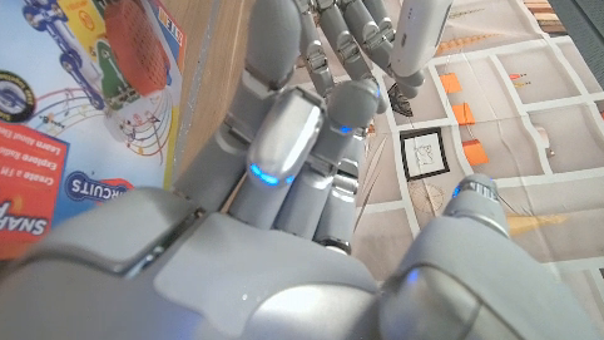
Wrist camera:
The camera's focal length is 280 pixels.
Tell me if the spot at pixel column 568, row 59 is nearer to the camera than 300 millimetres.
nope
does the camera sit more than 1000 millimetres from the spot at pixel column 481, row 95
nope
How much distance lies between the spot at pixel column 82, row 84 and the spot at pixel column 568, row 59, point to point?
around 965 millimetres
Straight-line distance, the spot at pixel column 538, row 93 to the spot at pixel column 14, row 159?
around 882 millimetres
